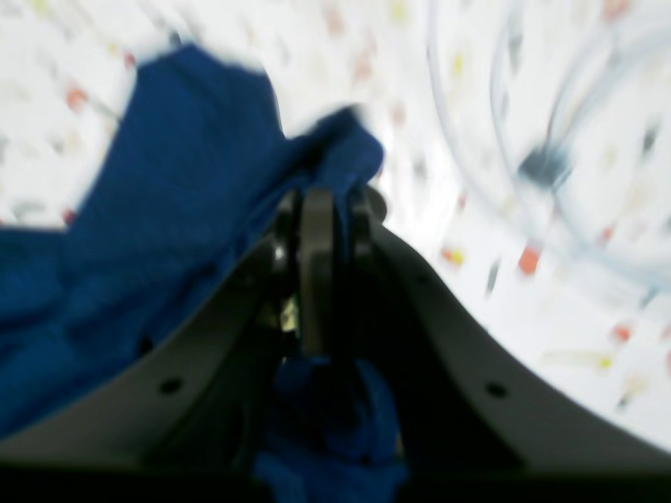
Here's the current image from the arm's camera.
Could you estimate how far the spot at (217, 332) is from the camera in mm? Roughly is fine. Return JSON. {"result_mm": 68}
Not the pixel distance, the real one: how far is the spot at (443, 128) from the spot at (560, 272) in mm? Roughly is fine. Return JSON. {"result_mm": 82}
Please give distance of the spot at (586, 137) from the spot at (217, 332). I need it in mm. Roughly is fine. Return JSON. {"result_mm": 175}
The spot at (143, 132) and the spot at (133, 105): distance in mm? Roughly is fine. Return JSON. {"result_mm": 18}
